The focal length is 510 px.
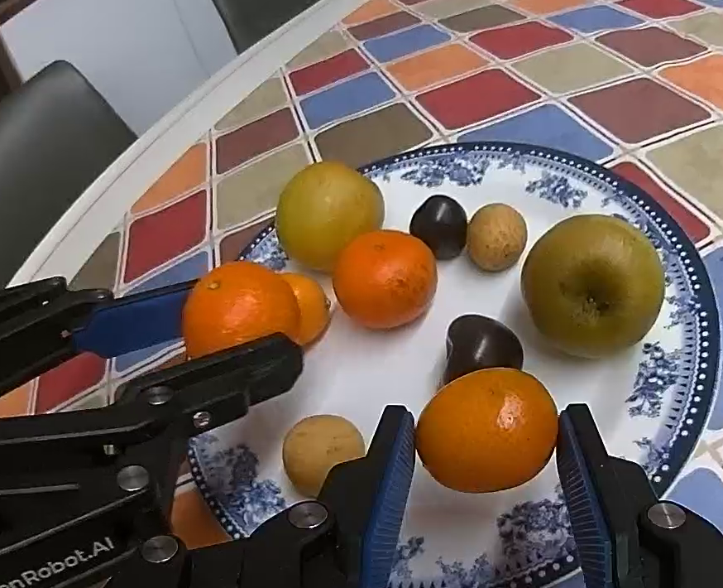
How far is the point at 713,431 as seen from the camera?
0.133 m

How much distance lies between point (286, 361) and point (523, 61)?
0.979 feet

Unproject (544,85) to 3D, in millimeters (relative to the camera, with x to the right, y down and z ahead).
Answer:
(115, -138, 300)

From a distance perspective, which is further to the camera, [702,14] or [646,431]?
[702,14]

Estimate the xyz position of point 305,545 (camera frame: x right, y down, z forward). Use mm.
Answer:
(-11, 39, 74)

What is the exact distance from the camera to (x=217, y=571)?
2.85 inches

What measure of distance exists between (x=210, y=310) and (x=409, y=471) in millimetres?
76

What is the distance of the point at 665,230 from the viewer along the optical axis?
176mm

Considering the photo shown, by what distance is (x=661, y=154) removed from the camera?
8.80 inches

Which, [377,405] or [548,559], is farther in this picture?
[377,405]

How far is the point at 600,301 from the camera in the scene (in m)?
0.143

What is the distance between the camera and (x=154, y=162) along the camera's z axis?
41.5 centimetres

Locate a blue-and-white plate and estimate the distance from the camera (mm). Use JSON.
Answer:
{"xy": [683, 292], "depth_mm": 156}

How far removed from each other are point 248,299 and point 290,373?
25 millimetres

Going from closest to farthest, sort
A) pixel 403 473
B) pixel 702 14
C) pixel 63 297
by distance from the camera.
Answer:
pixel 403 473
pixel 63 297
pixel 702 14

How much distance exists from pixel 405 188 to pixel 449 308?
8.0 cm

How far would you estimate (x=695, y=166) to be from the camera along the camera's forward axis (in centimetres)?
21.1

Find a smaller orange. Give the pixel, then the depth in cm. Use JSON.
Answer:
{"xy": [485, 429], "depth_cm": 10.4}

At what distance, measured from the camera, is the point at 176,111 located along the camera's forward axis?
0.492m
